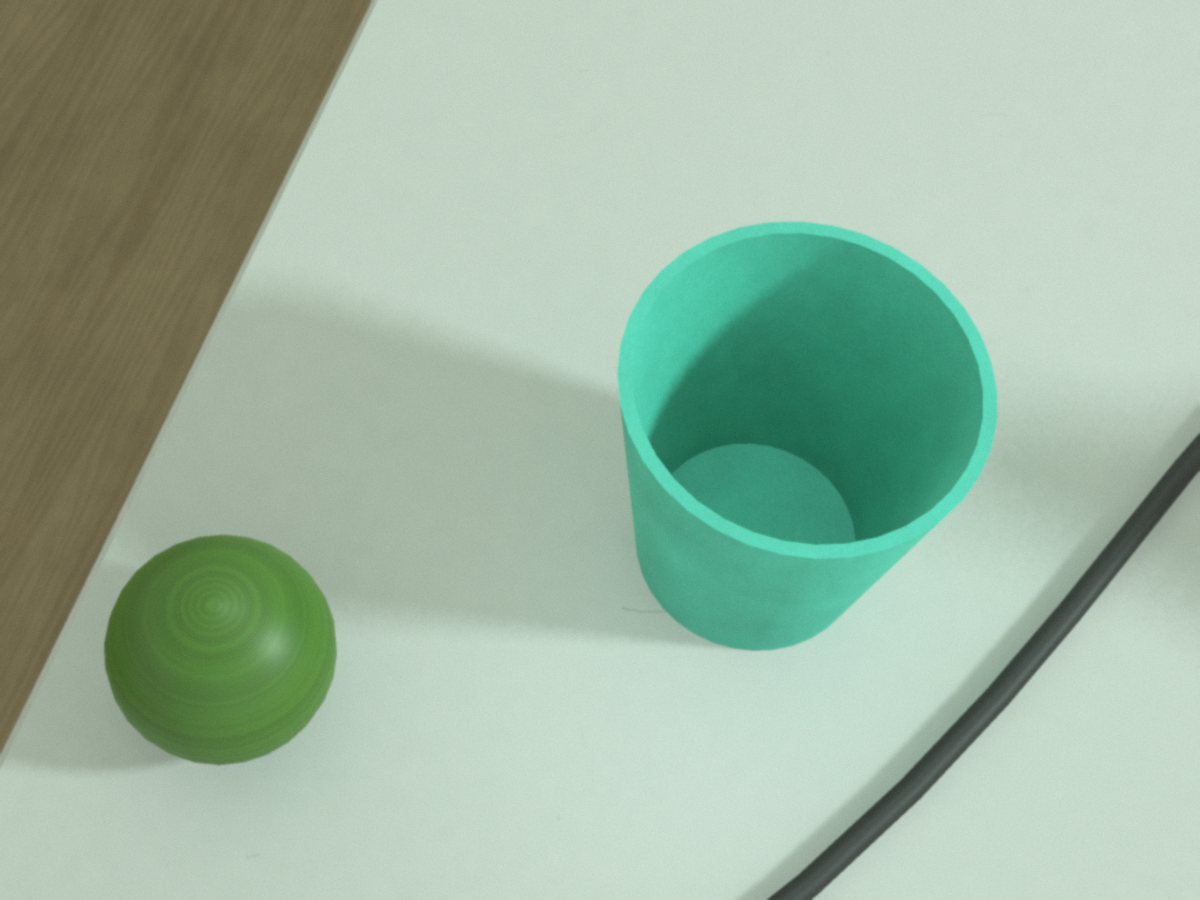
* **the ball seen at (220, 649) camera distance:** 43 cm
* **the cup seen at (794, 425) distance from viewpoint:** 50 cm
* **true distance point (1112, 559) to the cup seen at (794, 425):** 8 cm
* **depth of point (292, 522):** 49 cm
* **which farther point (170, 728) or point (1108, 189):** point (1108, 189)
